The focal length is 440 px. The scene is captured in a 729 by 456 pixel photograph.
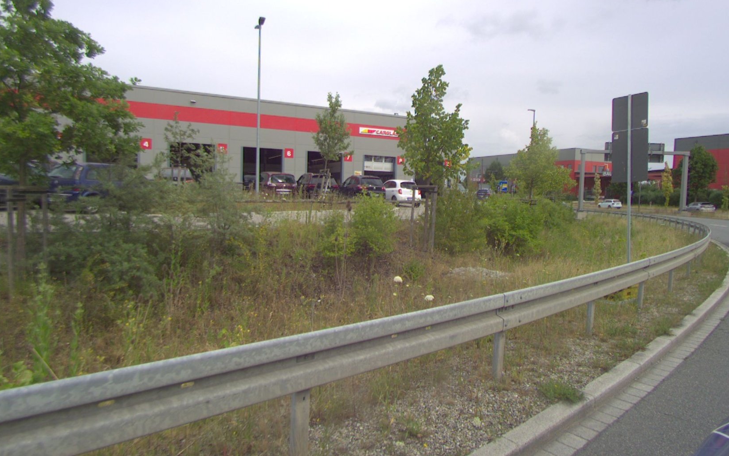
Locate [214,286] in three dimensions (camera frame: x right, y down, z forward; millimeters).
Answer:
(-3132, 1181, 9348)

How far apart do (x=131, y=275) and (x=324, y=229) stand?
5.40 m

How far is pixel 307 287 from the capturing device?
10265 mm

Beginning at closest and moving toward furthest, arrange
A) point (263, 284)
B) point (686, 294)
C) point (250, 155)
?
1. point (686, 294)
2. point (263, 284)
3. point (250, 155)

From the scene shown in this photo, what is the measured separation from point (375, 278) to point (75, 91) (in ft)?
23.2

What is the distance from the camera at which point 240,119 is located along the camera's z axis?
3272 centimetres

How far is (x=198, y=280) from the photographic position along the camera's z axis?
939cm

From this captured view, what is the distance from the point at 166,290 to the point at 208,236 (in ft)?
4.20

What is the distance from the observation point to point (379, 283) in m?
11.0

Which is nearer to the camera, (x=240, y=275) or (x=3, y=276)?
(x=3, y=276)

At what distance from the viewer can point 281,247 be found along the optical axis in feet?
34.4

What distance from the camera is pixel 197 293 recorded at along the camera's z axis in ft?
29.8

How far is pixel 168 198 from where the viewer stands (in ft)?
28.2

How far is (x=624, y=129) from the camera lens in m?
7.75

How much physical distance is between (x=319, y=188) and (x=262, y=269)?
42.2ft

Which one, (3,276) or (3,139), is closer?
(3,139)

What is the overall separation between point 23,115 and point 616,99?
10437mm

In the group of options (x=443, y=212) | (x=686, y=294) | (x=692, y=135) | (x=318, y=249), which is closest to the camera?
(x=686, y=294)

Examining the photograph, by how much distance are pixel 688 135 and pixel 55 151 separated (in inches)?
3669

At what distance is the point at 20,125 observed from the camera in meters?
6.49

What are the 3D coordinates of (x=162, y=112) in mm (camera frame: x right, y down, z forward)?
(-13979, -7749, 30647)

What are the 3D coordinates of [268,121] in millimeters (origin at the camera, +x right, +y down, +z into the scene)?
(-7292, -7859, 33584)

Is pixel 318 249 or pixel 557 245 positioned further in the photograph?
pixel 557 245
